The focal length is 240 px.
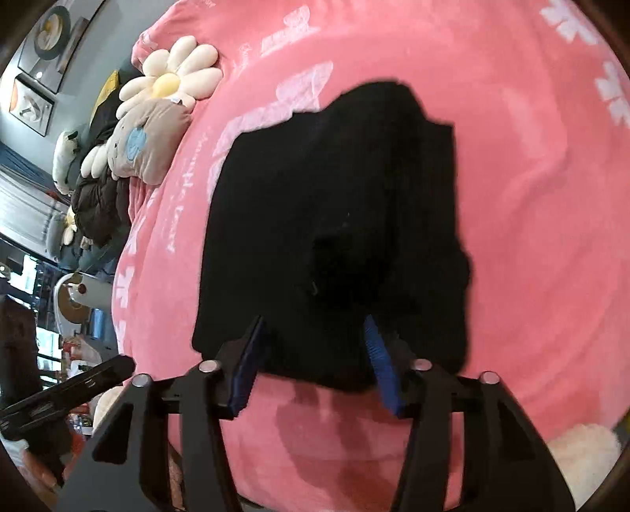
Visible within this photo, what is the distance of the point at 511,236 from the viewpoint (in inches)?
5.20

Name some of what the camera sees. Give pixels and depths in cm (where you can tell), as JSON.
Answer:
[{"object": "pink blanket", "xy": [531, 196]}, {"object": "black garment", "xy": [335, 236]}, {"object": "daisy cushion", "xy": [173, 75], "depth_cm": 66.8}, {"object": "beige plush toy", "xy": [145, 145], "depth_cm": 52.7}]

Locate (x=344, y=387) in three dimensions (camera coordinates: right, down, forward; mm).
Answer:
(20, 91, 153)

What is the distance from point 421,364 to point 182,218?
39.6 centimetres

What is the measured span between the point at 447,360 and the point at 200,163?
1.517 ft

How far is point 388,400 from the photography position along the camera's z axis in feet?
0.24

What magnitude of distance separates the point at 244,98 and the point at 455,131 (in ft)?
1.34

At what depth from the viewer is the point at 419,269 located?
150mm

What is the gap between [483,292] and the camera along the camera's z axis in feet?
0.43

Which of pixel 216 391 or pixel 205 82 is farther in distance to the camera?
pixel 205 82

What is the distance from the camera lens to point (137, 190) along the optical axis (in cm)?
68.4

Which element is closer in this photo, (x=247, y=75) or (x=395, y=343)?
(x=395, y=343)

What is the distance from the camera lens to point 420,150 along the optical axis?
0.570ft

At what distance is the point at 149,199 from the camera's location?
2.156 feet

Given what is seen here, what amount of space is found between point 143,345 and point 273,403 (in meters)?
0.33

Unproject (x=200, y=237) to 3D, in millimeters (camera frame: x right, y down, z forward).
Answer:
(-160, -28, 309)

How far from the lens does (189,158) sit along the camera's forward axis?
1.461 feet
